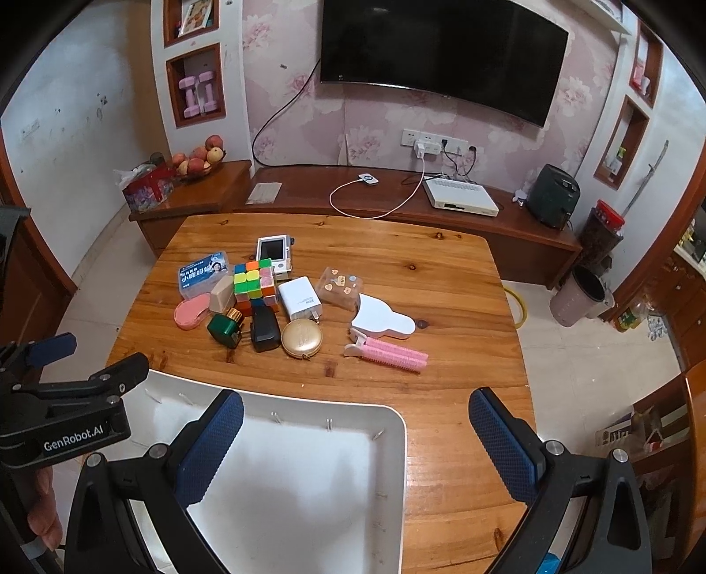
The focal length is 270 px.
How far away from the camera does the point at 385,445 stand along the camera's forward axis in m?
0.247

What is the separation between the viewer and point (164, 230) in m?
0.914

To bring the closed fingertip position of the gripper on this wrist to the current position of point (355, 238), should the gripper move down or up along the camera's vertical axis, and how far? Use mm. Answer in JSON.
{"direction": "up", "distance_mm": 171}

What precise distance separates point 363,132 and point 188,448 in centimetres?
135.3

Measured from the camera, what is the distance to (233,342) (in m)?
0.325

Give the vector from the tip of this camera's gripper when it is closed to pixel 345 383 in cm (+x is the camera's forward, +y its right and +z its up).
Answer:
(19.3, -1.6, -4.9)

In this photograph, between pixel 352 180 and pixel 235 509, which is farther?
pixel 352 180

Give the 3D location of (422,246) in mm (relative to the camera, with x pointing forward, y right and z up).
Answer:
(480, 119, 123)

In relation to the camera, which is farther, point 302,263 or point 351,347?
point 302,263

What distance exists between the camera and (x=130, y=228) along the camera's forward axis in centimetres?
151.3

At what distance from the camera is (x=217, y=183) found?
91.7 cm

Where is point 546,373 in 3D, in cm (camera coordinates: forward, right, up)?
(104.6, 90.1, -28.7)

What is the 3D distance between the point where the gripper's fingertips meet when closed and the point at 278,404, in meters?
0.142

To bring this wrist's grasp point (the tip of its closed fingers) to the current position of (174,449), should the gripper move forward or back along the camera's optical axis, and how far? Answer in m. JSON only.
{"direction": "back", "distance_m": 0.065}

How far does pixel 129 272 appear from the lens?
1258mm

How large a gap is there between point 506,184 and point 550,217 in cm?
32.1

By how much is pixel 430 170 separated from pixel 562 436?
1442 mm

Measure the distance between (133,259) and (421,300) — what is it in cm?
184.3

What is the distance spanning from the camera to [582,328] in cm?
121.7

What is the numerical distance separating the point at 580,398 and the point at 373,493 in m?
1.339

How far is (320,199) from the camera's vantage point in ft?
3.403

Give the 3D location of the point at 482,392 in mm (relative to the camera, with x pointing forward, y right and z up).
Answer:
(100, 51, -32)

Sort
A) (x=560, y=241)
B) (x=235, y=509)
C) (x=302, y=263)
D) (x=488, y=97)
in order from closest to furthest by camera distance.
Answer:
(x=235, y=509)
(x=302, y=263)
(x=488, y=97)
(x=560, y=241)

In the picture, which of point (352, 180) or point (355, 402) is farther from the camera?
point (352, 180)

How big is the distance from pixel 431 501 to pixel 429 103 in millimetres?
1367

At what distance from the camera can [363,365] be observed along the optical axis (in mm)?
339

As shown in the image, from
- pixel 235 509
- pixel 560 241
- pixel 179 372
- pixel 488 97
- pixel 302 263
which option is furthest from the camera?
pixel 560 241
